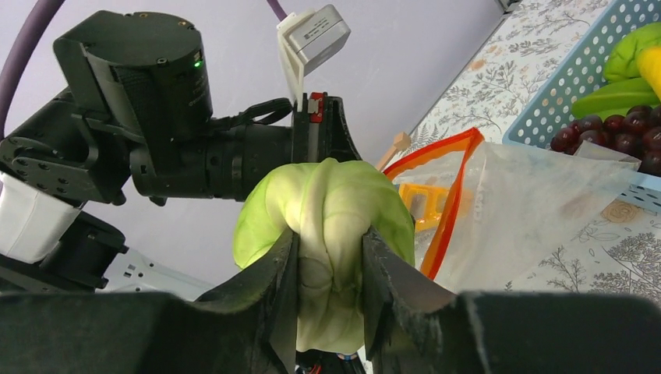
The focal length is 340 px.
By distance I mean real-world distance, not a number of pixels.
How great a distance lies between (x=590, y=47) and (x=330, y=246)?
17.13 inches

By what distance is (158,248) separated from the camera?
0.733m

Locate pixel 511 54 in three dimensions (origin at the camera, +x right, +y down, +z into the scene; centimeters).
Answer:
(32.0, -24.6, 60.0)

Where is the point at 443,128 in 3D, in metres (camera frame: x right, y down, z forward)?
(0.208, -0.119, 0.636)

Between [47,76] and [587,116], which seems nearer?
[587,116]

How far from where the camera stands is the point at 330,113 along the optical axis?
22.9 centimetres

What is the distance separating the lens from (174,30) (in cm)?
17.9

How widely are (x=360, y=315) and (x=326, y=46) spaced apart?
17.8 centimetres

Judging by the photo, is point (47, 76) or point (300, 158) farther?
point (47, 76)

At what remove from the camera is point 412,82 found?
76.3cm

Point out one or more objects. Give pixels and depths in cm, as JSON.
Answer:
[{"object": "pale green toy cabbage", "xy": [327, 187], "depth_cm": 14.1}, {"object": "light-blue basket", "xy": [546, 93], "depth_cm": 38.8}]

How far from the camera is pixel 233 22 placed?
61.5 cm

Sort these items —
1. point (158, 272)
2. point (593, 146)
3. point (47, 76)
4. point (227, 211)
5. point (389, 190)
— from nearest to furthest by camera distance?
point (389, 190), point (593, 146), point (158, 272), point (47, 76), point (227, 211)

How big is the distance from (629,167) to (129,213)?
0.786 m

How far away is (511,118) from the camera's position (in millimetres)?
518

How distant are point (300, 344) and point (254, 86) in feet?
2.023

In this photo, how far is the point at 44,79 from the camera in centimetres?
55.3

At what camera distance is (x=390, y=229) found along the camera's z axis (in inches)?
5.67
